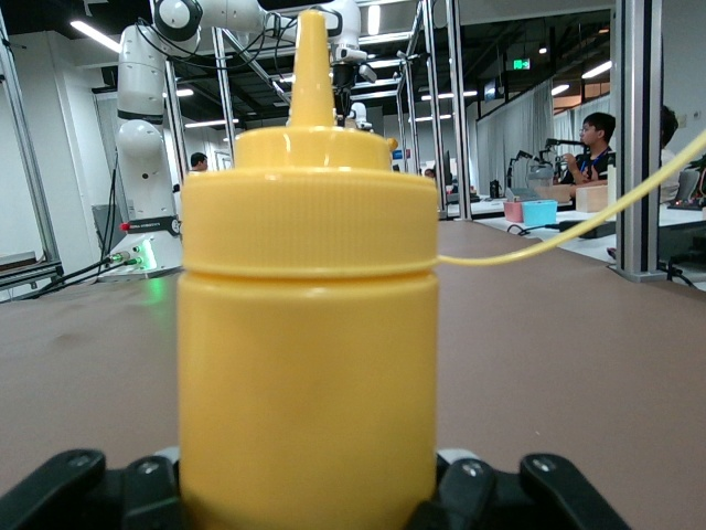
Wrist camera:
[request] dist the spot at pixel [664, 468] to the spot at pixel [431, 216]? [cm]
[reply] 22.6 cm
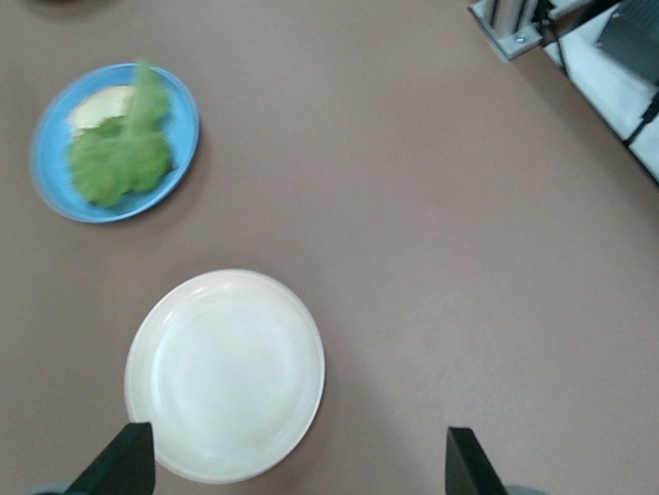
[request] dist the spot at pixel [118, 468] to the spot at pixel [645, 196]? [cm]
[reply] 52.5 cm
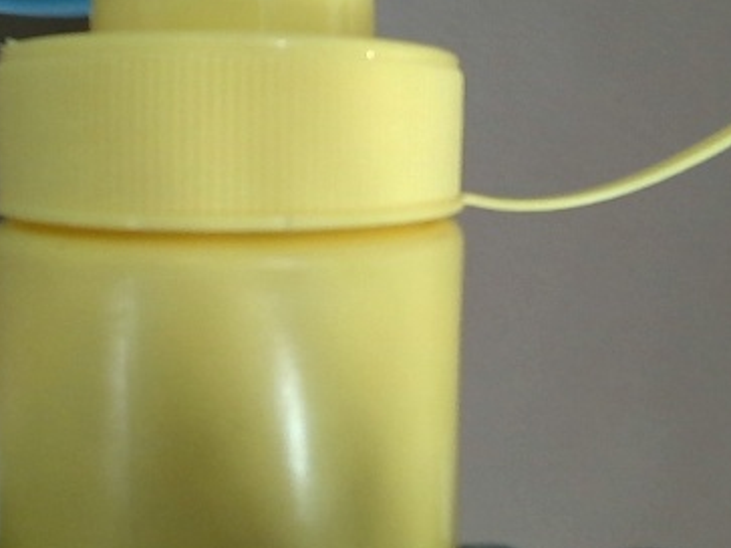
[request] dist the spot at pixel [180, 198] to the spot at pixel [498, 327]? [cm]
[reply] 21.5 cm
